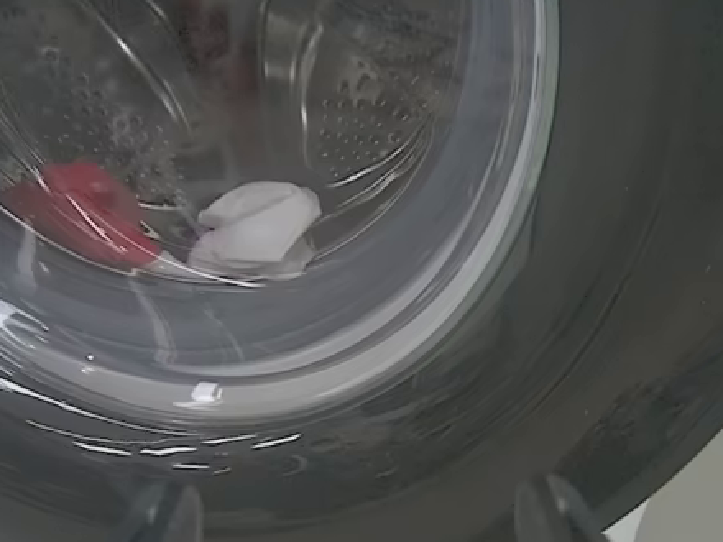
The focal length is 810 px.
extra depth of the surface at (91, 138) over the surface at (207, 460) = 94 millimeters.
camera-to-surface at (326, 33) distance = 455 millimeters.
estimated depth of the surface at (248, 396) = 411 millimeters.
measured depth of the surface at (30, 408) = 396 millimeters.
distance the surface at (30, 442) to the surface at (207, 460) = 91 millimeters.
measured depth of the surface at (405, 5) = 422 millimeters.
